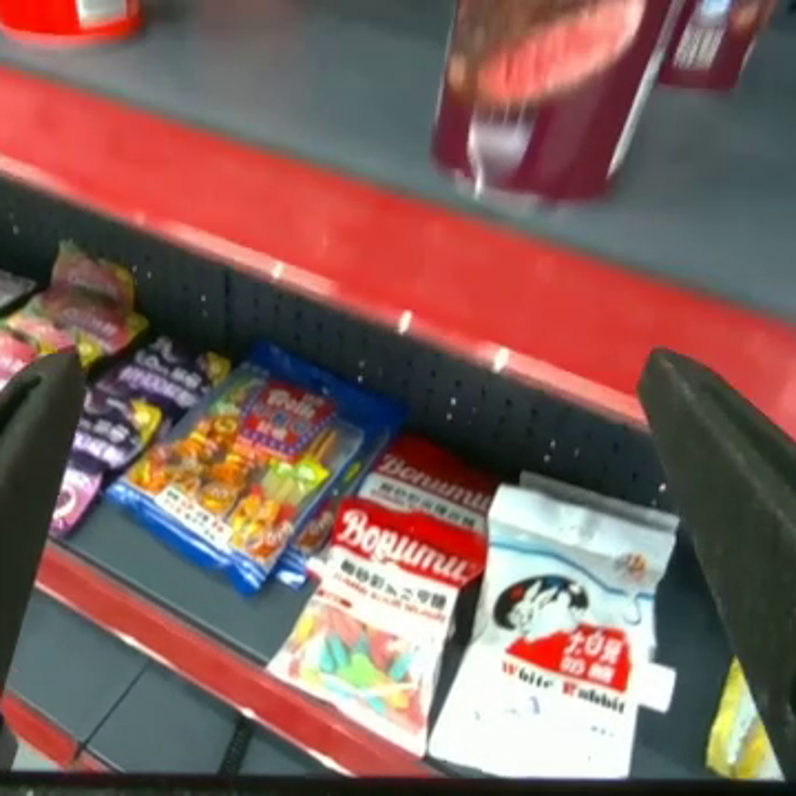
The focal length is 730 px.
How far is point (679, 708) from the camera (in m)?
0.553
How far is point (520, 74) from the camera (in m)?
0.207
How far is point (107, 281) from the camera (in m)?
0.856
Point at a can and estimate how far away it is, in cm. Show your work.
Position in the image: (553, 58)
Edge pixels: (443, 84), (643, 103)
Apparent span = √((643 - 443)² + (103 - 84)²) = 201 px
Physical span ≈ 6.0 cm
Depth = focal length × physical span / apparent span = 730 × 6.0 / 201 = 21.8 cm
